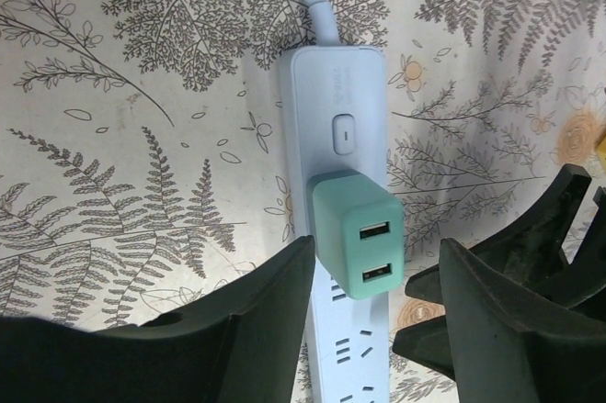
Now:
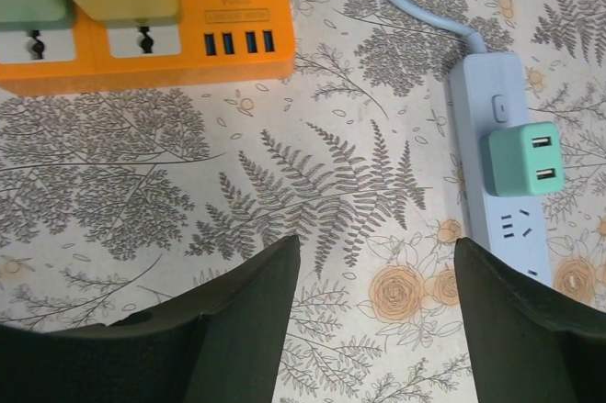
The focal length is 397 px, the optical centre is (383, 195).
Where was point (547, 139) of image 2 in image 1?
[385, 225]
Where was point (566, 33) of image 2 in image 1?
[466, 9]
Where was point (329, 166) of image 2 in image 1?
[67, 199]
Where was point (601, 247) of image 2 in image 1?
hidden
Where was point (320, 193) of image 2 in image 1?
[52, 239]
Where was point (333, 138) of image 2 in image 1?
[69, 155]
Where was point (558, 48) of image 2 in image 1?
[451, 30]
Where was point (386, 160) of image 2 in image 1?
[171, 187]
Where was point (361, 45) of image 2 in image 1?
out of view
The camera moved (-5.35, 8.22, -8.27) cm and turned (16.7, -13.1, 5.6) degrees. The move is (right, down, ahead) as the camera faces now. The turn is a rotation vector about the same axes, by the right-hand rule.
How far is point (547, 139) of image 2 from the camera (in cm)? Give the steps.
Match in image 1: (385, 225)
Lens distortion: small
Without the rotation = (385, 225) rotated by (-16.7, 13.1, -5.6) degrees = (491, 346)
Shift in y = 346 − 139 = 207 px
Pixels from centre = 346 − 195 = 151 px
Depth = (focal length × move down − pixels from centre × move ahead) ÷ shift = (397 × 8.22 − 151 × (-8.27)) ÷ 207 = (3263.34 − (-1248.77)) ÷ 207 = 4512.11 ÷ 207 = 21.8 cm
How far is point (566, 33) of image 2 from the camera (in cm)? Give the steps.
Match in image 1: (466, 9)
Lens distortion: small
Without the rotation = (466, 9) rotated by (-16.7, 13.1, -5.6) degrees = (542, 118)
Shift in y = 118 − 33 = 85 px
Pixels from centre = 118 − 195 = -77 px
Depth = (focal length × move down − pixels from centre × move ahead) ÷ shift = (397 × 8.22 − (-77) × (-8.27)) ÷ 85 = (3263.34 − 636.79) ÷ 85 = 2626.55 ÷ 85 = 30.9 cm
